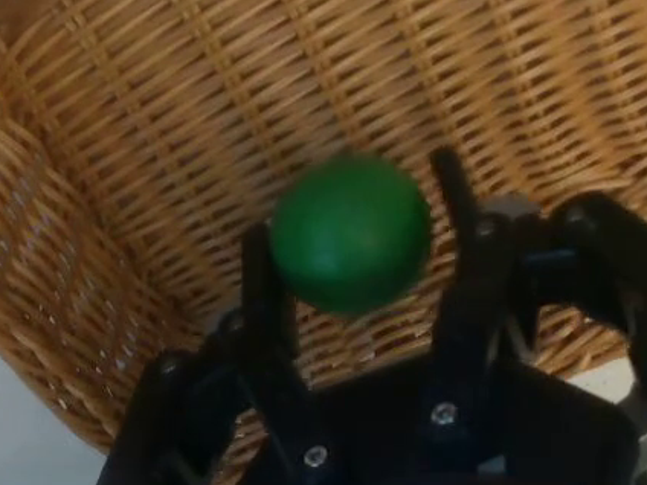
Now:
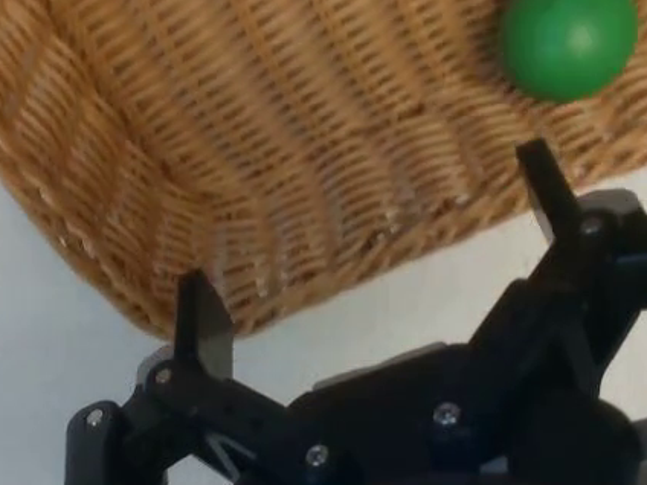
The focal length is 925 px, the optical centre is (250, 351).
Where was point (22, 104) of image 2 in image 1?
[14, 255]
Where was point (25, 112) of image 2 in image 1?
[17, 263]
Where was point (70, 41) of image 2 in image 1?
[68, 174]
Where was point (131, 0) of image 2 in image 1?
[139, 131]
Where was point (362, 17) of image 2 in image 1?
[400, 145]
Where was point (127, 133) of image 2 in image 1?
[132, 268]
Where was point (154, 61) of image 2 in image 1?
[164, 193]
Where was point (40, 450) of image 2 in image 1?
out of view
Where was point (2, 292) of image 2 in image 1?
out of view
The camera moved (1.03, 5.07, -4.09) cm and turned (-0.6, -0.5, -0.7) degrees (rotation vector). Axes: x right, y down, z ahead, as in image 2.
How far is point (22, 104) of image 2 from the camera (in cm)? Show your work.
Match in image 1: (14, 255)
Lens distortion: small
Without the rotation = (14, 255) rotated by (0.6, 0.5, 0.7) degrees = (24, 243)
Shift in y = 243 - 104 = 139 px
Pixels from centre = 243 - 351 = -108 px
Depth = (focal length · move down - pixels from centre · move ahead) / shift = (925 · 5.07 - (-108) · (-4.09)) / 139 = (4689.75 - 441.72) / 139 = 4248.03 / 139 = 30.6 cm
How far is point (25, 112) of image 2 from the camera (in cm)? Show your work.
Match in image 1: (17, 263)
Lens distortion: small
Without the rotation = (17, 263) rotated by (0.6, 0.5, 0.7) degrees = (26, 251)
Shift in y = 251 - 112 = 139 px
Pixels from centre = 251 - 351 = -100 px
Depth = (focal length · move down - pixels from centre · move ahead) / shift = (925 · 5.07 - (-100) · (-4.09)) / 139 = (4689.75 - 409) / 139 = 4280.75 / 139 = 30.8 cm
